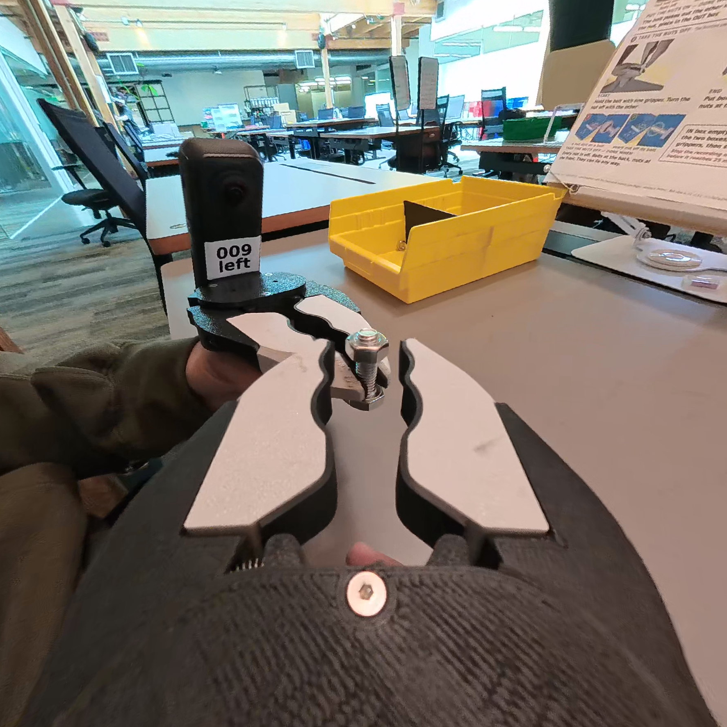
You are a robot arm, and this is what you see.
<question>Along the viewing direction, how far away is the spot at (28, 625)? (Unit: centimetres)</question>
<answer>16.1 cm</answer>
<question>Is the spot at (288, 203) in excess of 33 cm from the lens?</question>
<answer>yep</answer>
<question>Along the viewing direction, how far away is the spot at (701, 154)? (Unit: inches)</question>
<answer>13.8 in</answer>
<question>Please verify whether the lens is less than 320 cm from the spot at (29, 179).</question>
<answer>nope</answer>
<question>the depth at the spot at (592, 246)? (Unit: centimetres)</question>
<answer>55.5 cm</answer>
